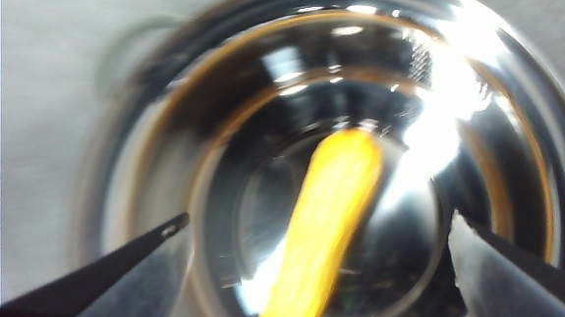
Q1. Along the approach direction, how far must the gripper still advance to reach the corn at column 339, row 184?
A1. To be level with the corn at column 339, row 184, the gripper must still advance 105 mm.

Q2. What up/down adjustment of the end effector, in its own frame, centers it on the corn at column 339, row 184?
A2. The TCP, moving up or down in the tool frame to center on the corn at column 339, row 184, needs to go 41 mm down.

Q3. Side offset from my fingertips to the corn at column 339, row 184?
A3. Compared with the fingertips, the corn at column 339, row 184 sits off to the side by 10 mm to the right.

